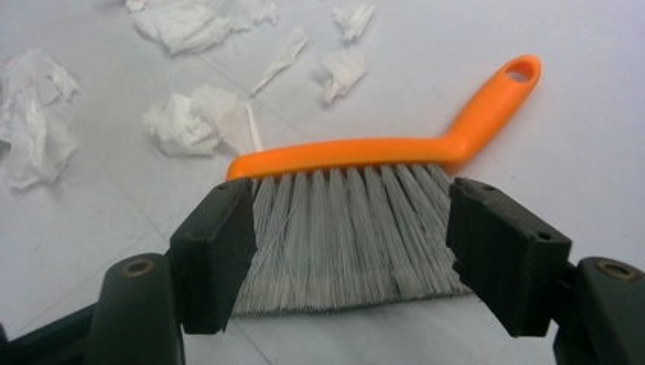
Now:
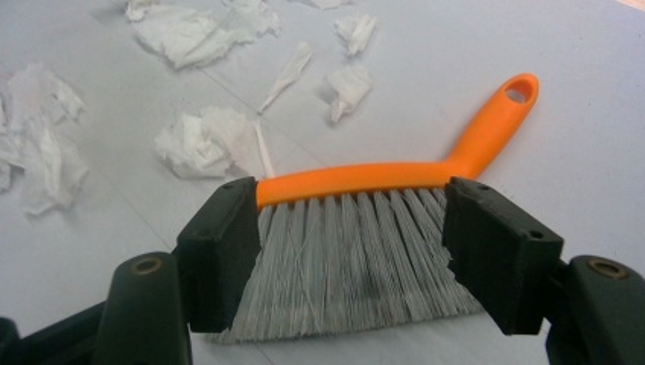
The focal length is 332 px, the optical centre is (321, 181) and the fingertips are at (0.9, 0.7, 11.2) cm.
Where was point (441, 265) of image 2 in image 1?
[434, 240]
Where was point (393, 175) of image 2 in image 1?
[385, 151]
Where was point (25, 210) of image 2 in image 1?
[9, 184]
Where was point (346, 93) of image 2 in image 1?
[340, 76]
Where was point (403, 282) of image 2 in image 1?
[393, 257]
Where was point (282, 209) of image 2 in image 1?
[267, 182]
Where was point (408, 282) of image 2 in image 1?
[398, 257]
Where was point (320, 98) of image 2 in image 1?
[314, 80]
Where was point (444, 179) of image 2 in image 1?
[440, 154]
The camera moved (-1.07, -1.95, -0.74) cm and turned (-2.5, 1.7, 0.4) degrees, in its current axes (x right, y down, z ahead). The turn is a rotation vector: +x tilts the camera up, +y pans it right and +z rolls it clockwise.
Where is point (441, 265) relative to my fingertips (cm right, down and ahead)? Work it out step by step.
Match in image 1: (434, 240)
Lens distortion: small
With the camera's turn undone = (434, 240) rotated by (2.5, -1.7, -0.4) degrees = (423, 224)
Shift in y = 224 - 265 = -41 px
Pixels from centre = 224 - 181 = 43 px
Depth = (focal length * move down - pixels from centre * move ahead) / shift = (332 * (-1.95) - 43 * (-0.74)) / (-41) = (-647.4 - (-31.82)) / (-41) = -615.58 / (-41) = 15.0 cm
Right of the camera = (x - centre x) * depth / focal length = (441 - 321) * 15.0 / 332 = 5.4 cm
Down from the camera = (y - centre y) * depth / focal length = (265 - 181) * 15.0 / 332 = 3.8 cm
From the fingertips = (right, down, depth) - fingertips = (5.4, 3.8, 15.0) - (0.9, 0.7, 11.2) = (4.5, 3.1, 3.8) cm
Between the fingers? no
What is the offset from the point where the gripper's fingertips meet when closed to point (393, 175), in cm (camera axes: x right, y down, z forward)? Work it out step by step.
Match in image 1: (385, 151)
Lens distortion: small
With the camera's turn undone = (385, 151) rotated by (2.5, -1.7, -0.4) degrees = (375, 136)
Shift in y = 136 - 175 = -39 px
Pixels from centre = 136 - 181 = -45 px
Depth = (focal length * move down - pixels from centre * move ahead) / shift = (332 * (-1.95) - (-45) * (-0.74)) / (-39) = (-647.4 - 33.3) / (-39) = -680.7 / (-39) = 17.5 cm
Right of the camera = (x - centre x) * depth / focal length = (393 - 321) * 17.5 / 332 = 3.8 cm
Down from the camera = (y - centre y) * depth / focal length = (175 - 181) * 17.5 / 332 = -0.3 cm
From the fingertips = (right, down, depth) - fingertips = (3.8, -0.3, 17.5) - (0.9, 0.7, 11.2) = (2.9, -1.0, 6.3) cm
Between the fingers? no
